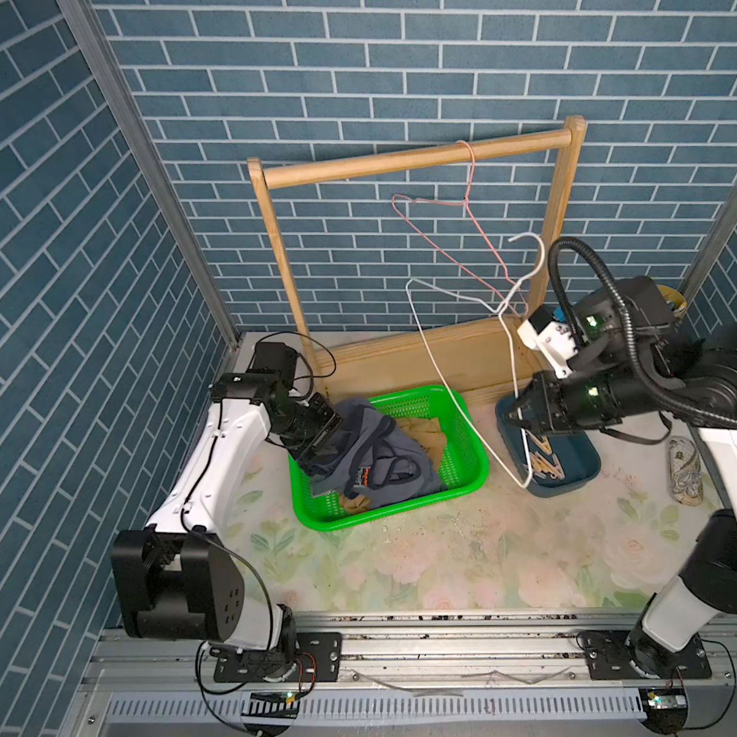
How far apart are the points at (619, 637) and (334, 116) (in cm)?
105.8
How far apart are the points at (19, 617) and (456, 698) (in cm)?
63.7
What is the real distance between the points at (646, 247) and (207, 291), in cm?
106.6
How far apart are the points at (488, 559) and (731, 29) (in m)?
1.00
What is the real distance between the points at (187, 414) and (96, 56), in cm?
69.5
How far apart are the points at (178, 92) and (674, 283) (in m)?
1.15
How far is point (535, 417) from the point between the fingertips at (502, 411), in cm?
10.5
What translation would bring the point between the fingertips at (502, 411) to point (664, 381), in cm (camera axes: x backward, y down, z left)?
20.7, -4.1, -9.7
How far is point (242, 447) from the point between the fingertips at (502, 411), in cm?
31.3
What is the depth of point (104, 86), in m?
0.78
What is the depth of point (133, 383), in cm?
86.3
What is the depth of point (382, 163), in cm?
69.5
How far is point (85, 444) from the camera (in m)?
0.74
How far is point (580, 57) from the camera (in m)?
0.77
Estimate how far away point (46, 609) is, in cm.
65.7
